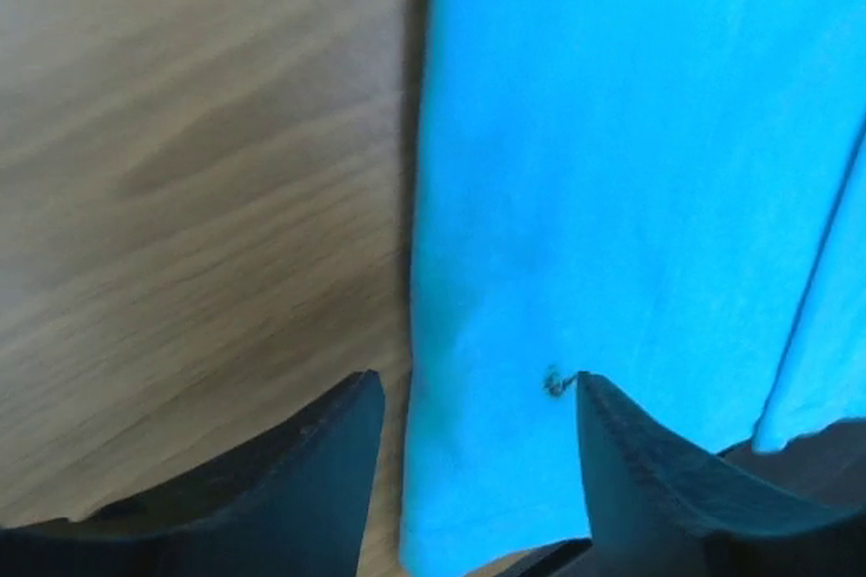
Lateral shift needed to align the end effector with the cloth at 719,131?
(a) left: 7 centimetres
(b) right: 7 centimetres
b

How far past the fingertips, in the pointing direction, is the cloth at 719,131?
(a) 13 centimetres
(b) 32 centimetres
(c) 21 centimetres
(d) 9 centimetres
d

